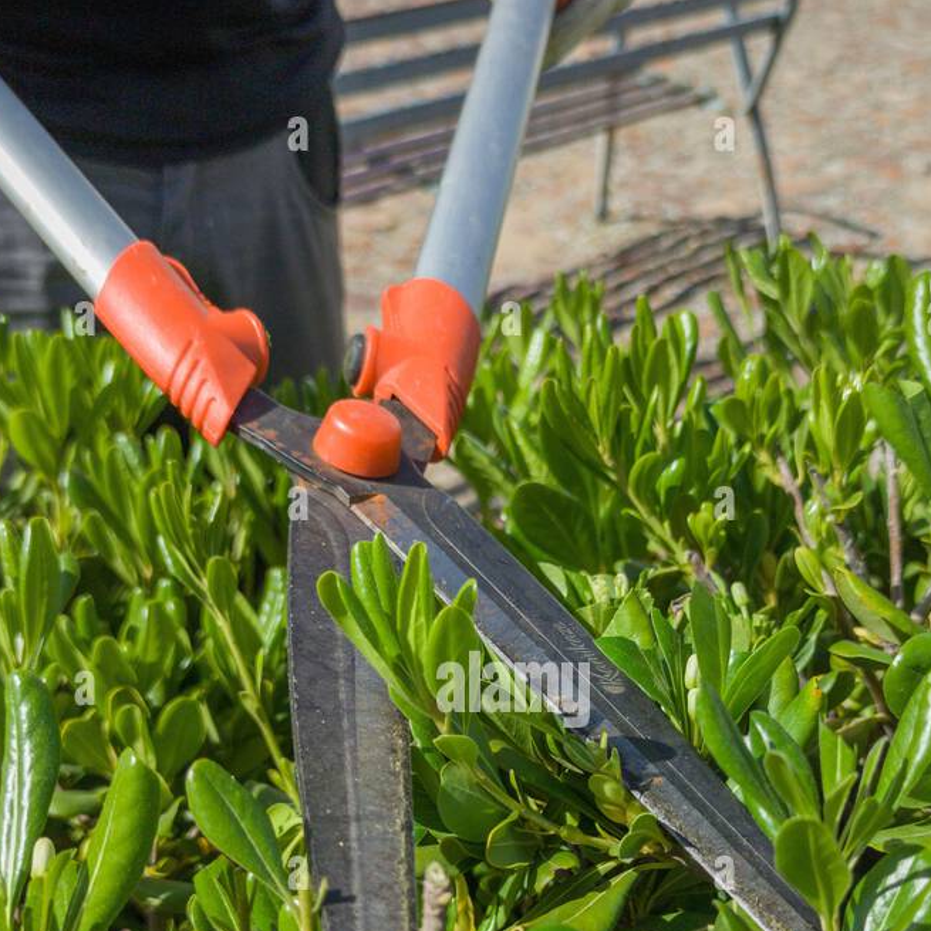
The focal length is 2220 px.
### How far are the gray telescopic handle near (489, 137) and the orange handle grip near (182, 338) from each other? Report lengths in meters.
Roughly 0.194m.

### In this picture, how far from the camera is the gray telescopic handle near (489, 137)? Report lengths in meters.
Roughly 0.986m.

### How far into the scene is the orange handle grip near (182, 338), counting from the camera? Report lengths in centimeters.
Roughly 87.9cm.

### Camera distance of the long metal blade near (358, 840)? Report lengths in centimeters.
Roughly 68.3cm.

